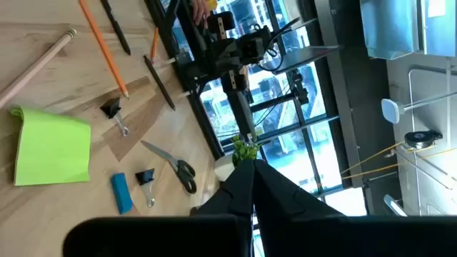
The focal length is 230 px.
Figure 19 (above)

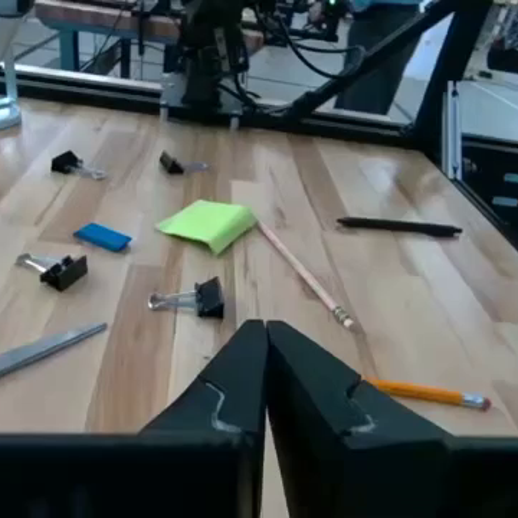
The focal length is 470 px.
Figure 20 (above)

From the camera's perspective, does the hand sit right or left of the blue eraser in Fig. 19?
Right.

